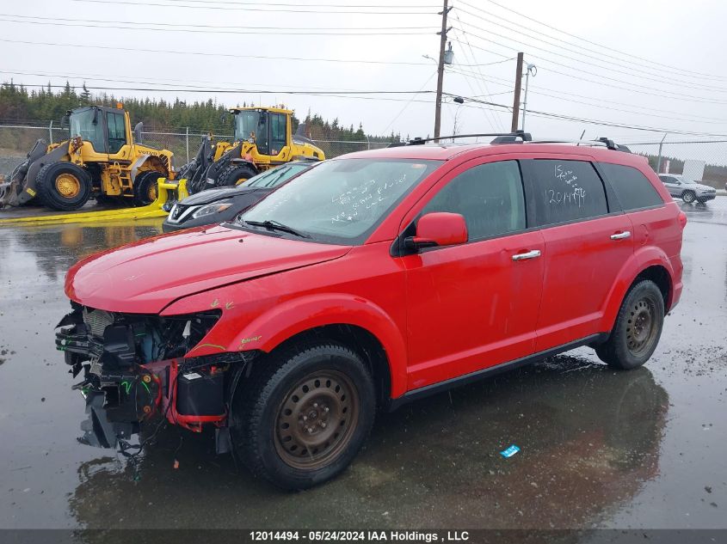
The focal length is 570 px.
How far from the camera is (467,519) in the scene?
2836mm

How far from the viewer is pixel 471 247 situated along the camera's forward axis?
3.56 meters

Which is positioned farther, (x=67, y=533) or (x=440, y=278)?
(x=440, y=278)

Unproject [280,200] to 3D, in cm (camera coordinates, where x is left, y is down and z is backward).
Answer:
(61, -52, -414)

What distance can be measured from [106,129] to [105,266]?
16.3 meters

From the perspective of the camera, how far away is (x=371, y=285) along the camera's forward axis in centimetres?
312

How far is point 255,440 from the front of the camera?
9.20ft

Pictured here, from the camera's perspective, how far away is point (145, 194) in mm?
17766

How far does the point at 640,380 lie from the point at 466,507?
8.44 ft

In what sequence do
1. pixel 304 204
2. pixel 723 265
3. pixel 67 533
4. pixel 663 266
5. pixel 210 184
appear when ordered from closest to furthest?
1. pixel 67 533
2. pixel 304 204
3. pixel 663 266
4. pixel 723 265
5. pixel 210 184

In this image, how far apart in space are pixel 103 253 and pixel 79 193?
580 inches

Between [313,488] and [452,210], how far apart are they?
1.84 m

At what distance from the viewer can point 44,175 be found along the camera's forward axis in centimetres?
1590

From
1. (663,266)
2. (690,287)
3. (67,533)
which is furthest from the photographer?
(690,287)

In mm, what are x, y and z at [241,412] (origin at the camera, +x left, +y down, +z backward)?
(611, 706, -2832)

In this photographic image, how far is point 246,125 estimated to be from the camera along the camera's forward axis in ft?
58.8

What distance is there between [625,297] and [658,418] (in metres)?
1.03

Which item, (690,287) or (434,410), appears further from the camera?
(690,287)

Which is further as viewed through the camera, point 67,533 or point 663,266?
point 663,266

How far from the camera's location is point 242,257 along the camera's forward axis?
306cm

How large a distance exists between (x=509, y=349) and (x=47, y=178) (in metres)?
15.9

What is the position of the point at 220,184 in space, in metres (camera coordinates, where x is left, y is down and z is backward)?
(3.68, -2.26, -14.59)

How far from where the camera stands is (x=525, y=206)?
394 centimetres
